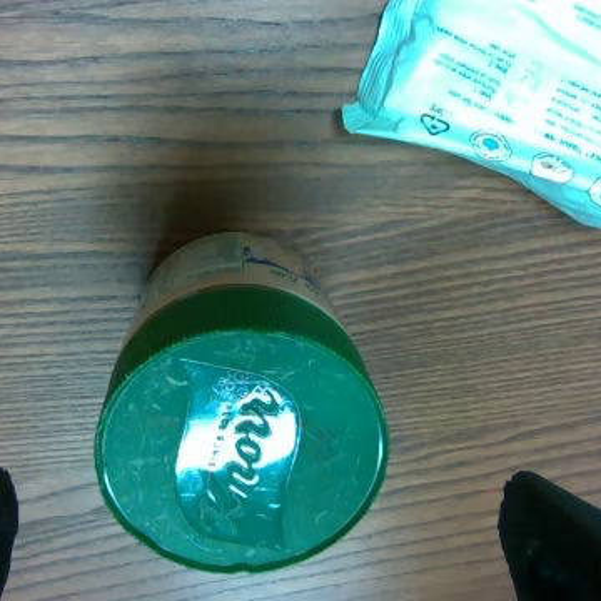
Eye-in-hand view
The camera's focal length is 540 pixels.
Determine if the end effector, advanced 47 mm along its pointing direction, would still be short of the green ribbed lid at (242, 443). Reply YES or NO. NO
